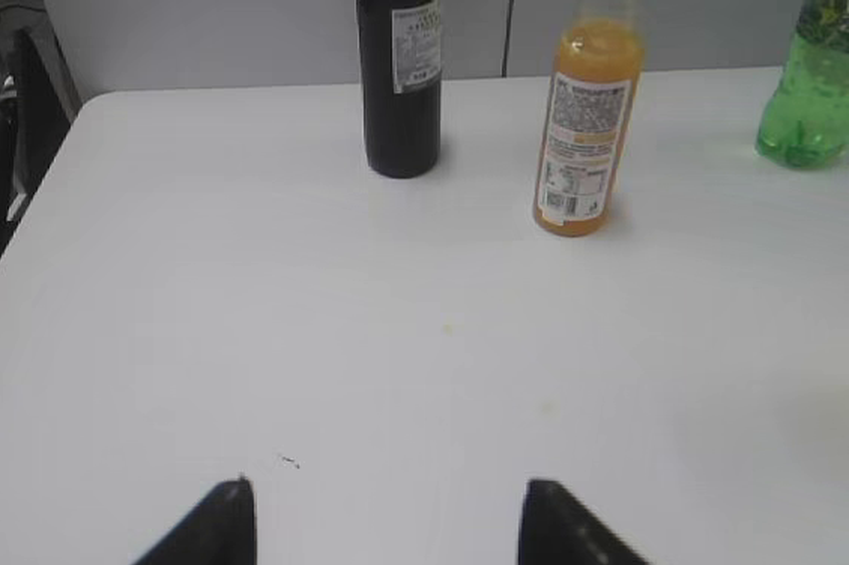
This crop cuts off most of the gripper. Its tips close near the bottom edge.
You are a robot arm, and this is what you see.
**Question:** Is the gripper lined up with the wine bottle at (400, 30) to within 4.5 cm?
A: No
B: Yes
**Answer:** A: No

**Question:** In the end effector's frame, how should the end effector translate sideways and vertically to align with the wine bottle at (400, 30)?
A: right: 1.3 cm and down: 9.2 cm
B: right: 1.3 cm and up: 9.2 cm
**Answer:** B: right: 1.3 cm and up: 9.2 cm

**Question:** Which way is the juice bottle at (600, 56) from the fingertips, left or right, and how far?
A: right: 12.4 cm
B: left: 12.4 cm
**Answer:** A: right: 12.4 cm

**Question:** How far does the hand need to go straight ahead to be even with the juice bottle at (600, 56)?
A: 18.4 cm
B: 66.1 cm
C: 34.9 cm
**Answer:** C: 34.9 cm

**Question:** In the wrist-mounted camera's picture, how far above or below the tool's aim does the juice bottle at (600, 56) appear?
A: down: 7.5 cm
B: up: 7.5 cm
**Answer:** B: up: 7.5 cm

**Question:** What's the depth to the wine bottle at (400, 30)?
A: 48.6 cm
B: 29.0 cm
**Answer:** A: 48.6 cm

